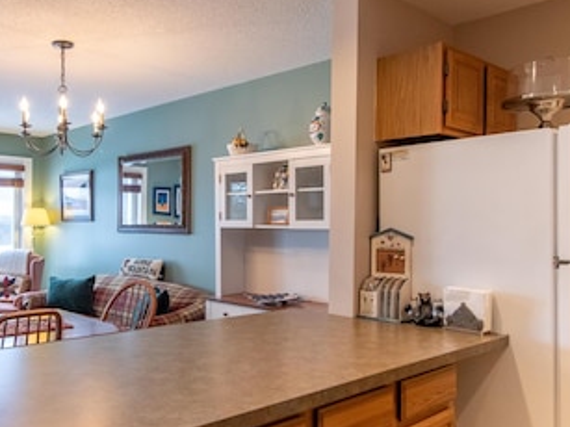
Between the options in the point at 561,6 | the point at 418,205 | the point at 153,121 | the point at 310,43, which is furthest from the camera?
the point at 153,121

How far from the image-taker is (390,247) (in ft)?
8.72

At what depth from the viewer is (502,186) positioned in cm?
238

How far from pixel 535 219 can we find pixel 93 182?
467cm

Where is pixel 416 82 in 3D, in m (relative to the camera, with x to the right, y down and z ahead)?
(0.53, -0.55, 2.59)

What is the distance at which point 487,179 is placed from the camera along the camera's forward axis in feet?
7.92

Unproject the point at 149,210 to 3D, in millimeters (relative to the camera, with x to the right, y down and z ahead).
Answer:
(-1300, -25, 5262)

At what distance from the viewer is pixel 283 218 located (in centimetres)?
400

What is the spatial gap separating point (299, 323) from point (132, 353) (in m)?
0.85

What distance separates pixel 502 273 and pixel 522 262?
8 cm

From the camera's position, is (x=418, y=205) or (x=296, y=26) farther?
(x=296, y=26)

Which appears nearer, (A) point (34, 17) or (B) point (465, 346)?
(B) point (465, 346)

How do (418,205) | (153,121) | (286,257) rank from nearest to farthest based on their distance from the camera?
(418,205) → (286,257) → (153,121)

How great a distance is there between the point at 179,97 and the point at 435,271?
315cm

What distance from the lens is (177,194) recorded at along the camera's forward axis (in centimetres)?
501

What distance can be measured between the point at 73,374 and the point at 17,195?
5.73m

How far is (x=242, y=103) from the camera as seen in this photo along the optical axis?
4.57 m

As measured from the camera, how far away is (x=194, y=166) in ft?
16.2

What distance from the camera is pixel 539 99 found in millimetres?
2629

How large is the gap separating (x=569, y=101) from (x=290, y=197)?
1.67 m

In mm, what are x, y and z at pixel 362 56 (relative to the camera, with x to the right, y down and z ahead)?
(314, -683, 2643)

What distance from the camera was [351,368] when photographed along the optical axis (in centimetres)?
173

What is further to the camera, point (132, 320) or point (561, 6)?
point (132, 320)
